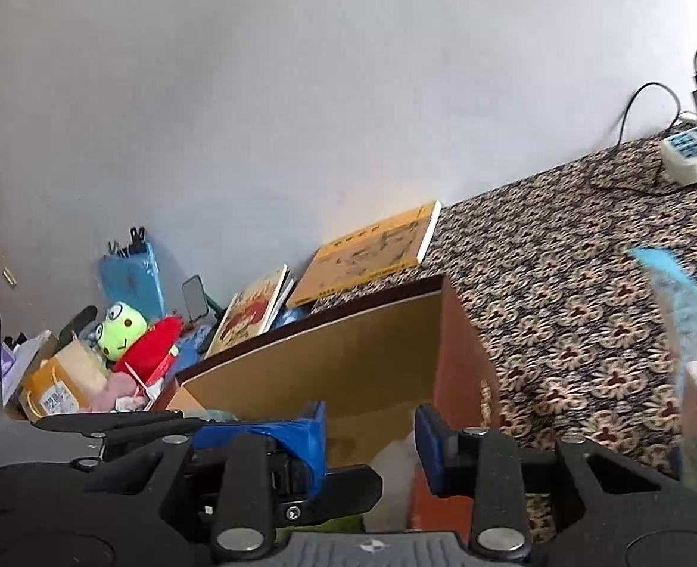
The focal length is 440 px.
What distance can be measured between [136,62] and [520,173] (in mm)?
761

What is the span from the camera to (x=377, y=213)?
2.592ft

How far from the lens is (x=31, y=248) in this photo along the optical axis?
1239 millimetres

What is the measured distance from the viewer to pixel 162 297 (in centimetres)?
101.6

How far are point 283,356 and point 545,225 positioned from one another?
0.349 metres

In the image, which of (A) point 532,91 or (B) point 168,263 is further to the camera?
(B) point 168,263

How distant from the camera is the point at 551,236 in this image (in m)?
0.480

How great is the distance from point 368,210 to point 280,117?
0.230 metres

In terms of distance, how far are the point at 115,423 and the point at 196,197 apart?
0.777 metres

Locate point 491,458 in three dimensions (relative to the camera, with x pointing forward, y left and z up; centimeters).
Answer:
(8.1, -2.8, -3.5)

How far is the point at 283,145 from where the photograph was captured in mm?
766

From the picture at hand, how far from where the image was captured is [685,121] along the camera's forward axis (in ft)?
1.588

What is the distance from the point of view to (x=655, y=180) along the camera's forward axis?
436 mm

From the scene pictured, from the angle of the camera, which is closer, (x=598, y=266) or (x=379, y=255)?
(x=598, y=266)

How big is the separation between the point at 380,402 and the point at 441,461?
31.3 centimetres

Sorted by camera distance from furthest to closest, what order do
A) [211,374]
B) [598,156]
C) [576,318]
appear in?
[598,156]
[211,374]
[576,318]

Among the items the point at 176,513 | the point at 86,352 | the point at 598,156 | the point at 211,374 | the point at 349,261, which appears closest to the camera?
the point at 176,513

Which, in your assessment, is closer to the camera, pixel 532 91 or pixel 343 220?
pixel 532 91

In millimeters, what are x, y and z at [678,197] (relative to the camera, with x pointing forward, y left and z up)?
(391, -367, 102)

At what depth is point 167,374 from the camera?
80.9cm

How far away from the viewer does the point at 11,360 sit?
100.9 cm

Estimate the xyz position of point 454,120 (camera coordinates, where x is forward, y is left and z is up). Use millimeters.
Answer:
(647, -162, 256)

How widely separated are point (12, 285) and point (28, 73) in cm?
96.7
